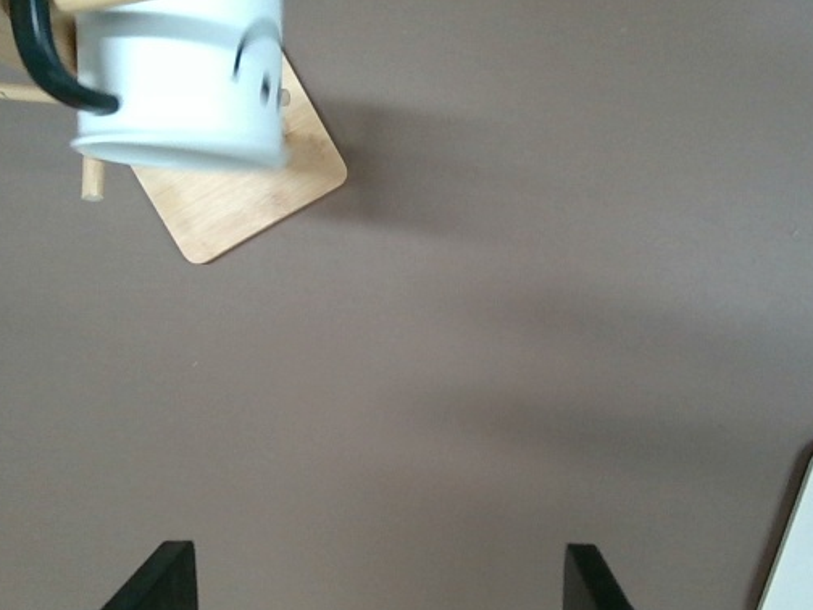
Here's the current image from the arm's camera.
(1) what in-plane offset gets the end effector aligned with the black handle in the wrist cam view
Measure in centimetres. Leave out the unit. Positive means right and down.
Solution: (-12.2, -16.9)
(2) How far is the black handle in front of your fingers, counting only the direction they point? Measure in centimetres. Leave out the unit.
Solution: 6.5
